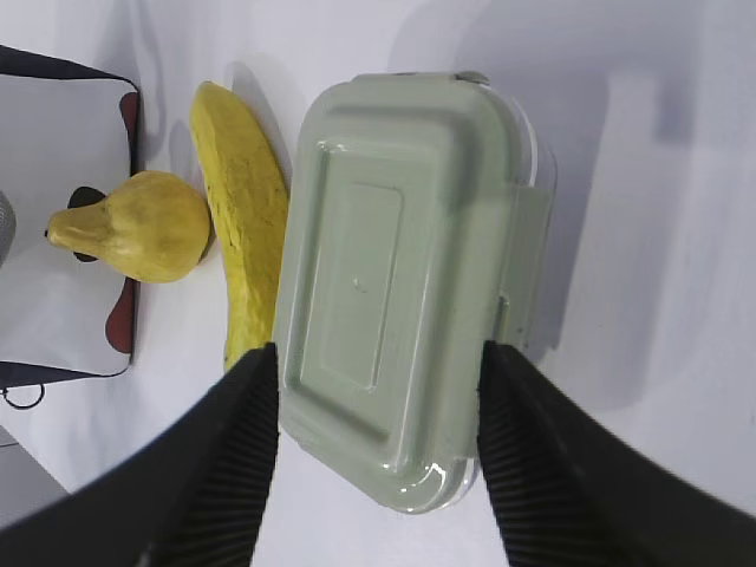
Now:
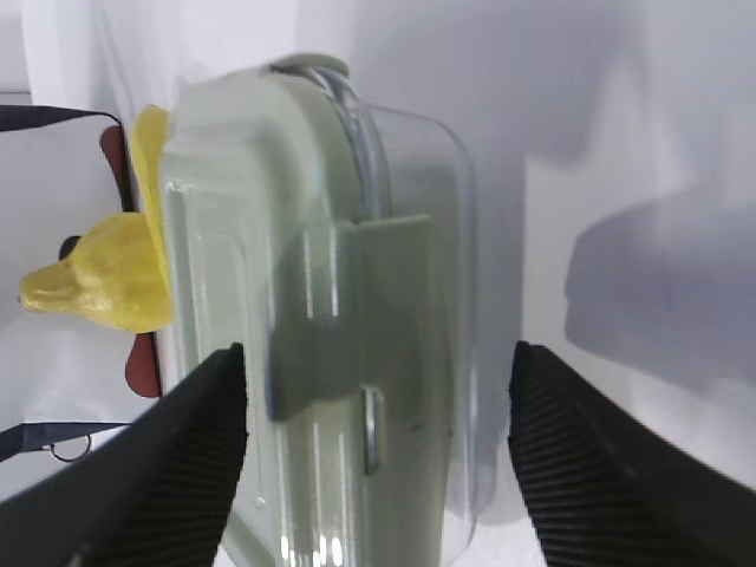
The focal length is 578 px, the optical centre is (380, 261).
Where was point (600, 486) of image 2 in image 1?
on the gripper
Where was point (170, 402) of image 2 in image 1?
on the gripper
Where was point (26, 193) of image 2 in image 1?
[46, 138]
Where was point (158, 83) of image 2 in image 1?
[205, 63]
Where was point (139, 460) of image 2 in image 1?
on the gripper
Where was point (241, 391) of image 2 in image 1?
on the gripper
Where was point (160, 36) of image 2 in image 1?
[218, 23]
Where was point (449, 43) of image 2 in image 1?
[533, 83]
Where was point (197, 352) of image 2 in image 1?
[309, 277]
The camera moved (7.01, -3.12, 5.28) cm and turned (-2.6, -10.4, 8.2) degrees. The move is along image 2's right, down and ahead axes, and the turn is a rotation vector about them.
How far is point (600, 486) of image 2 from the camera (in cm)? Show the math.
In image 1: it moves with the camera, so can't triangulate
Estimated depth ≈ 7.7 cm
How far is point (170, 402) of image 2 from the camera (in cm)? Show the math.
In image 1: it moves with the camera, so can't triangulate
Estimated depth ≈ 9.3 cm
